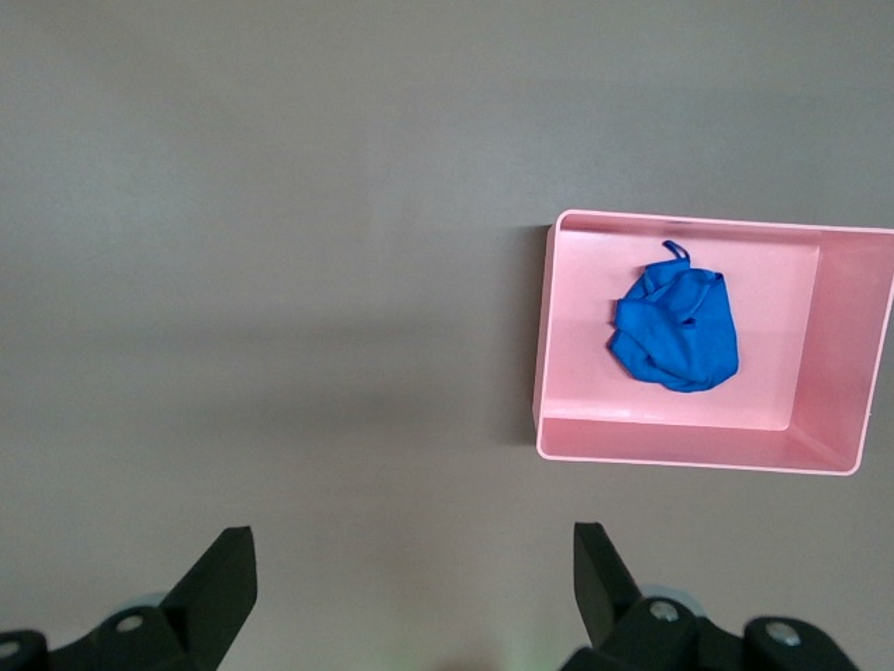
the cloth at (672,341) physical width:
14.2 centimetres
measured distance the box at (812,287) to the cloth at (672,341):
18.3 centimetres
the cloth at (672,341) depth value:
56.9 centimetres
